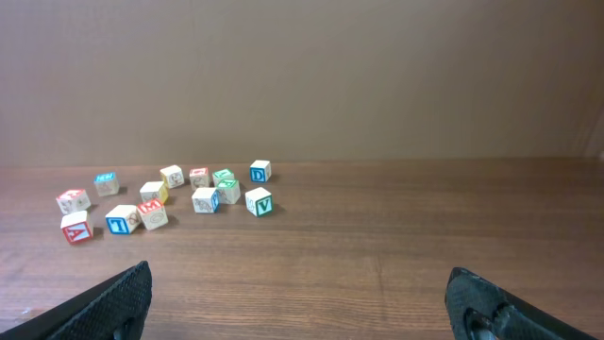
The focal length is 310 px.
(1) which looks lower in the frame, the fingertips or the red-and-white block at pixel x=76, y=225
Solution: The fingertips
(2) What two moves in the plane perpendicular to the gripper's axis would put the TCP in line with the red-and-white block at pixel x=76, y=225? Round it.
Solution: Left: 12 inches; down: 7 inches
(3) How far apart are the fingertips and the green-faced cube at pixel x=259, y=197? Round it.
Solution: 14 inches
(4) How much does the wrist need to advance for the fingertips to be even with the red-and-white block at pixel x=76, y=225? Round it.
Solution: 11 inches
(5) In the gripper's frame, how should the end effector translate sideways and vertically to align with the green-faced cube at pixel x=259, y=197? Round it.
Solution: Left: 2 inches; down: 6 inches
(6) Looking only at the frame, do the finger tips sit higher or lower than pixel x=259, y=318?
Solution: Higher
